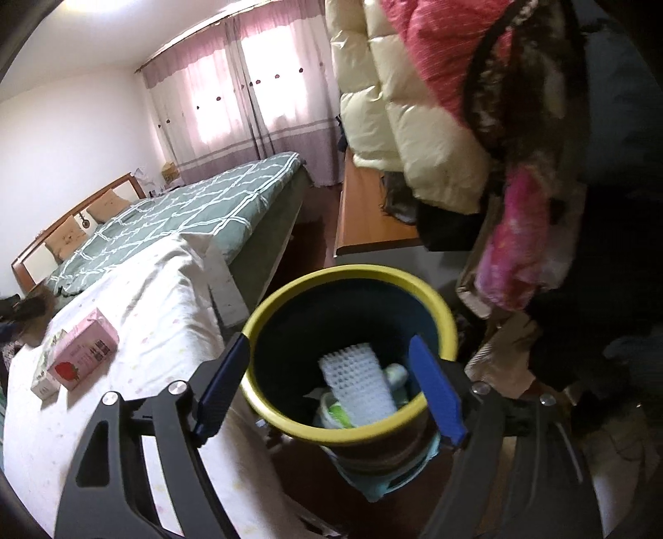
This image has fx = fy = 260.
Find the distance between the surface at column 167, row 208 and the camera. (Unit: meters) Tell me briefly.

It's about 1.68 meters away.

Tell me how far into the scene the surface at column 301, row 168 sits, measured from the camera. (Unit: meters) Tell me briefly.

Close to 2.01 meters.

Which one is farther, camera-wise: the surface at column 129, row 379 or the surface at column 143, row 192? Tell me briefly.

My answer is the surface at column 143, row 192.

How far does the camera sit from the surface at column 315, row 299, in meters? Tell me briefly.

It's roughly 0.35 meters from the lens.

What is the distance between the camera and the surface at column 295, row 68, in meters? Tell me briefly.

The depth is 2.15 meters.

